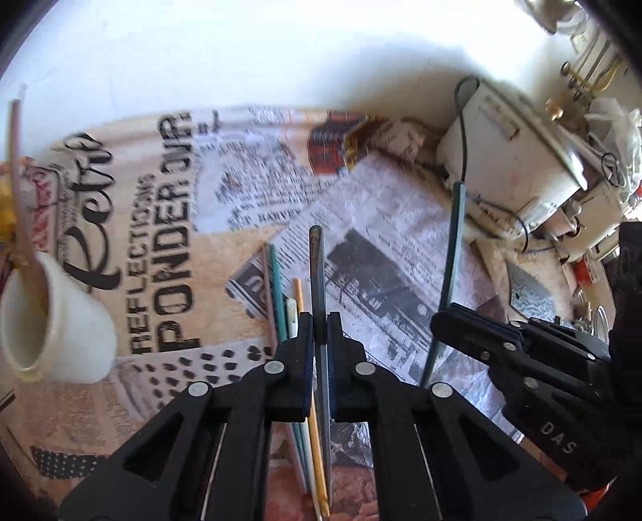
Query: Estimate depth: the spot at (141, 234).
Result: 20.5 cm
Query: Please determine how far apart the spot at (413, 381) and the spot at (250, 188) are.
Result: 27.3 cm
Query: What's the as-the-crow-flies distance from the spot at (121, 220) to the spot at (141, 234)?
Result: 3.8 cm
Query: Give the depth of the spot at (325, 106) relative to the camera.
Result: 31.2 cm
Query: Range to the spot at (250, 233)?
Result: 24.1 cm
Query: The spot at (250, 233) is how far from the spot at (325, 106)?
Result: 22.3 cm
